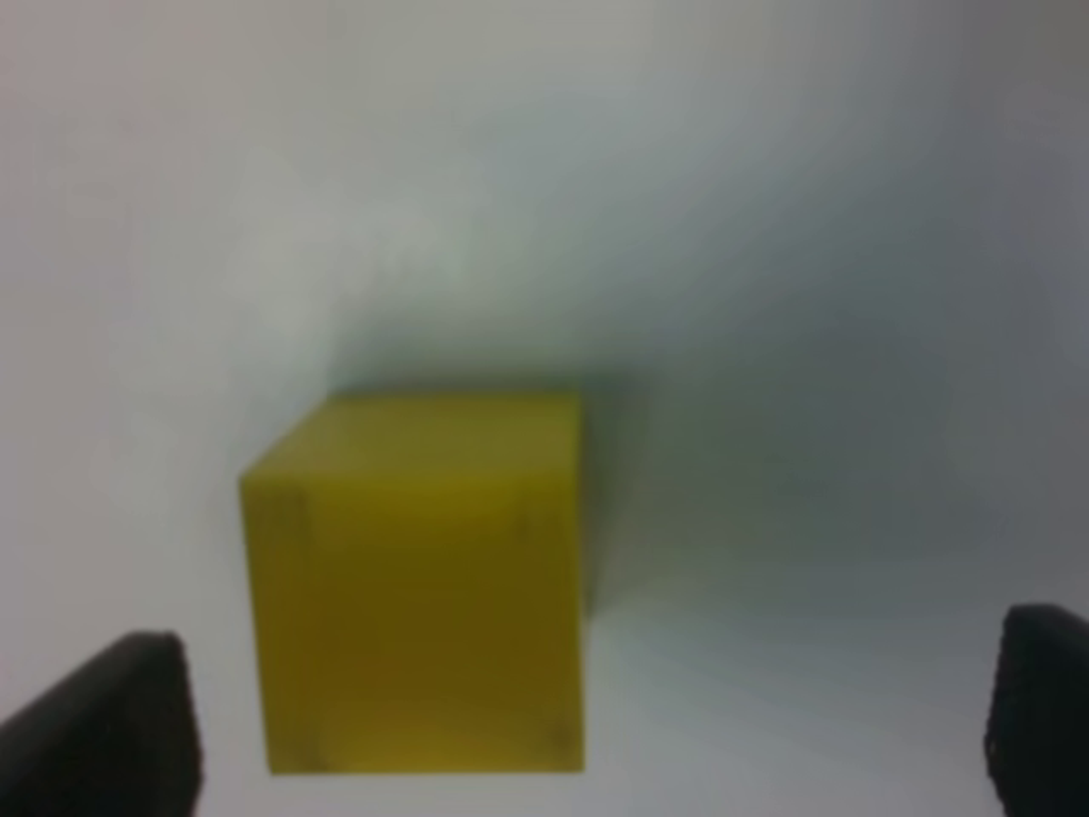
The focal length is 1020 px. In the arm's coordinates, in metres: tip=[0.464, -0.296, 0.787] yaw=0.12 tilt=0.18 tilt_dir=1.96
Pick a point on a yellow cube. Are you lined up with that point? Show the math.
Yellow cube: at (417, 586)
Spot straight below the gripper: (581, 665)
Offset right in the picture ≈ -0.019 m
Offset up in the picture ≈ 0.009 m
Picture right, in the arm's axes = (cos(yaw), sin(yaw)) = (cos(0.12), sin(0.12)) = (0.993, 0.120)
Picture up, in the arm's axes = (-sin(yaw), cos(yaw)) = (-0.120, 0.993)
Move = offset right · picture right + offset up · picture up = -0.019 · (0.993, 0.120) + 0.009 · (-0.120, 0.993) = (-0.020, 0.007) m
New position = tip + move = (0.464, -0.296) + (-0.020, 0.007) = (0.444, -0.289) m
Length of the move = √((-0.020)² + 0.007²) = 0.021 m
Lined up (within 0.02 m)? 0.021 ≥ 0.02, so no
